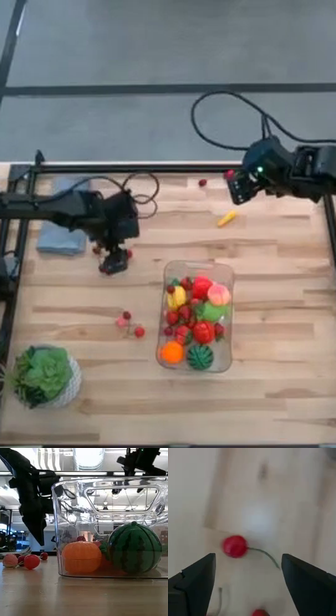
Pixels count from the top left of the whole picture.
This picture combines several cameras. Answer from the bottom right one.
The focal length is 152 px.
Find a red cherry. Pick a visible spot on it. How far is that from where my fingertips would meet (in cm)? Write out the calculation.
Where the fingertips would meet: pixel (249, 559), depth: about 11.0 cm
Red cherry: pixel (235, 545), depth: about 13.7 cm
Ahead = object depth - fingertip depth = 13.7 - 11.0 = 2.7 cm
Right of the fingertips: about -1.0 cm
Down from the fingertips: about -0.8 cm
Total distance = sqrt(ahead^2 + right^2 + down^2) = sqrt(2.7^2 + (-1.0)^2 + (-0.8)^2) = 3.0 cm
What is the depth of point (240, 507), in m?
0.153
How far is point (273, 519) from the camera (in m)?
0.157
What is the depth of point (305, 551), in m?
0.162
